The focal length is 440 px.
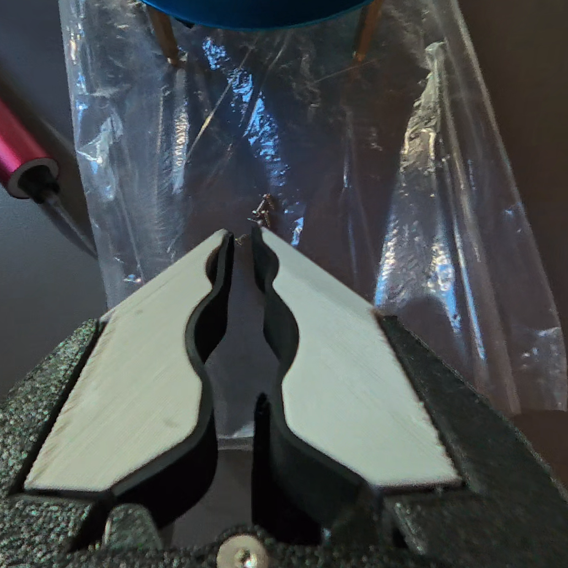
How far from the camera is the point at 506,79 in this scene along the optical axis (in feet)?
0.557

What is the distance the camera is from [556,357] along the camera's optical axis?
0.151 meters

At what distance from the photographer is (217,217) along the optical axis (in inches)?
6.24

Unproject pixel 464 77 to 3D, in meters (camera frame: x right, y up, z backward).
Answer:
(0.066, 0.076, -0.169)

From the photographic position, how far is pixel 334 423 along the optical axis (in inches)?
2.90

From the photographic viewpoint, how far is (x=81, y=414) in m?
0.071

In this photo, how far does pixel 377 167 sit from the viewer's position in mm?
163

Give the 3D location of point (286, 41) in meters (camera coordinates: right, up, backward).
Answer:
(0.000, 0.093, -0.170)

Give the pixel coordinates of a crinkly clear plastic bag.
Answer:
[292,150]

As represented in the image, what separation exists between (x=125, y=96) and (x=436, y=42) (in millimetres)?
119

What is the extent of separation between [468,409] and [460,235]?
0.310 ft

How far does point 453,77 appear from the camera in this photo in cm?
16.9

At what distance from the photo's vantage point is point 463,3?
0.572 ft
